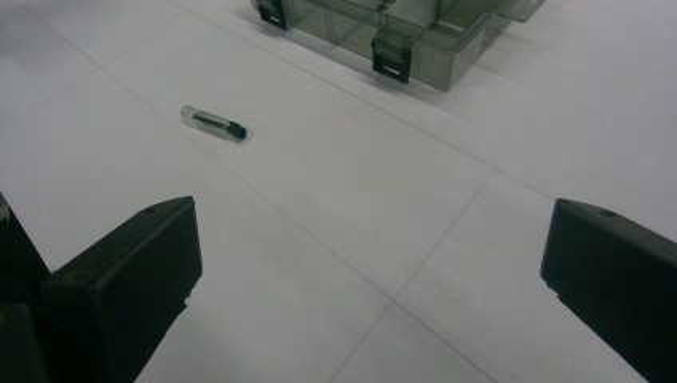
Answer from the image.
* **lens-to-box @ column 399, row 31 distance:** 20 centimeters.
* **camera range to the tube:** 23 centimeters.
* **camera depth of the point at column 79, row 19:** 34 centimeters.
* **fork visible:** No.
